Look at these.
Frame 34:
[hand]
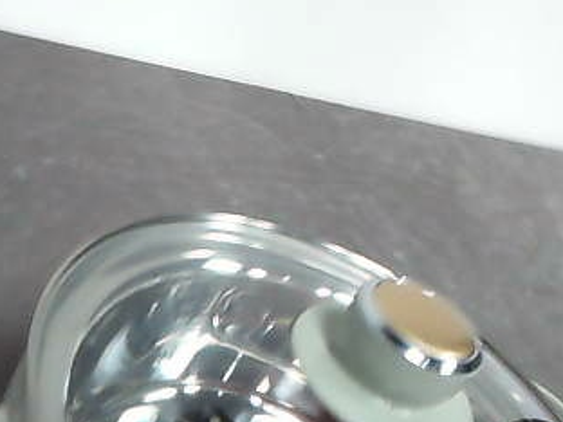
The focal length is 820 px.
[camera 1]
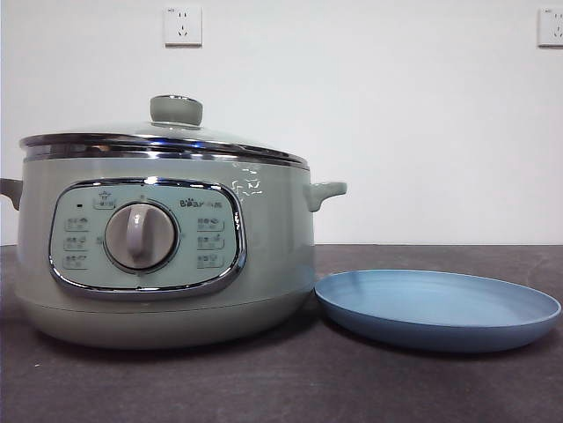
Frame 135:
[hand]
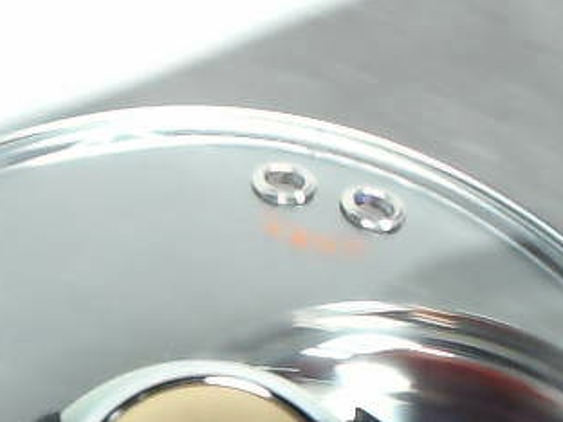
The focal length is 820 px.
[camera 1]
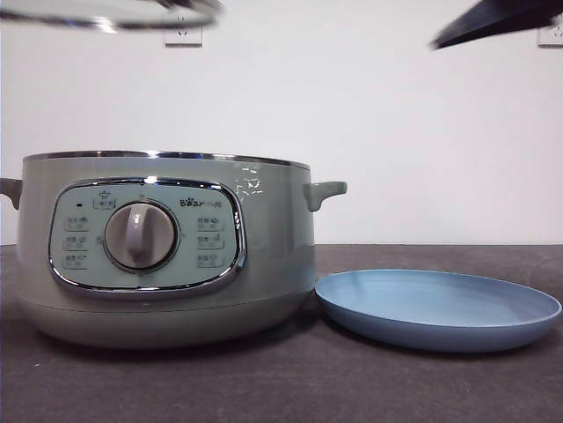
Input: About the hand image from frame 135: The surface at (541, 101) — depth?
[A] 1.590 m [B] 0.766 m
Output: B
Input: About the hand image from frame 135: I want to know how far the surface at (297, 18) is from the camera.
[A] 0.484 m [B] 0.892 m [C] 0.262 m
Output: B
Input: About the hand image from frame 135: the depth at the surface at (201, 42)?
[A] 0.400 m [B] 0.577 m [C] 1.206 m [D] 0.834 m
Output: D
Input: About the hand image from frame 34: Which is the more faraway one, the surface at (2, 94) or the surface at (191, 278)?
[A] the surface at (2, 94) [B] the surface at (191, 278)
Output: A
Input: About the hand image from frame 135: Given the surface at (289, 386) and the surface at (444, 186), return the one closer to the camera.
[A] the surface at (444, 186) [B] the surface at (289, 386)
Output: B
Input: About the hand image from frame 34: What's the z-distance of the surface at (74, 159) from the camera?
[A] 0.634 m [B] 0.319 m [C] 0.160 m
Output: A
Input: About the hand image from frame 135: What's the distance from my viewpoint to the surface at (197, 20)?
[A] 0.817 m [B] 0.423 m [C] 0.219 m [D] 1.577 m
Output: A
